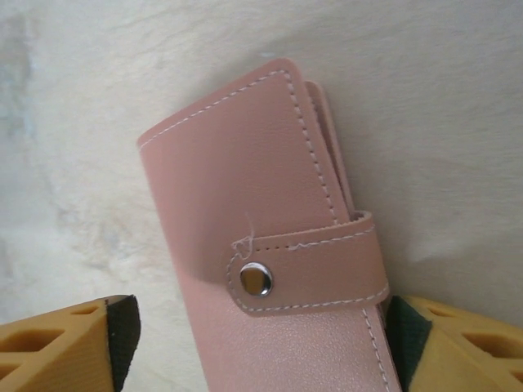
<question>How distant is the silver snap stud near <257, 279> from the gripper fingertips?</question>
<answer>It measures 1.6 cm.</answer>
